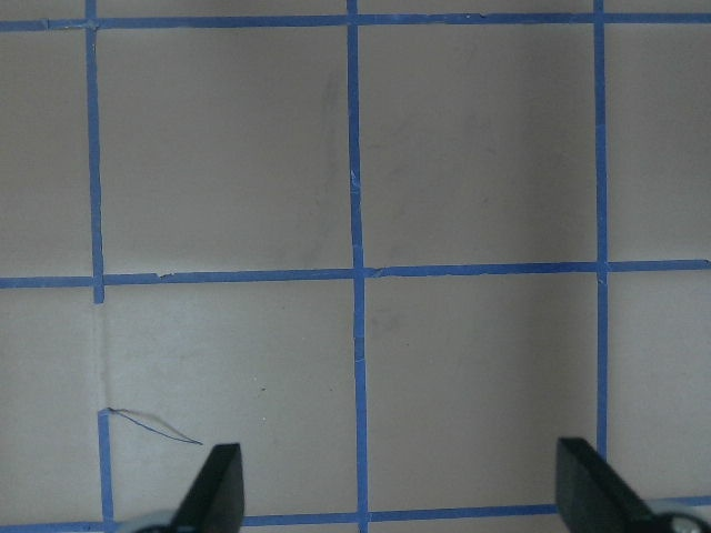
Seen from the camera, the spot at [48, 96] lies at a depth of 48.0 centimeters.
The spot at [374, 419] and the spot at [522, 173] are 27.8 centimeters apart.
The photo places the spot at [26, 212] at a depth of 48.4 centimeters.
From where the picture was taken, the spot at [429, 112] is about 49.3 centimeters away.
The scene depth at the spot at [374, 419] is 50.5 centimeters.
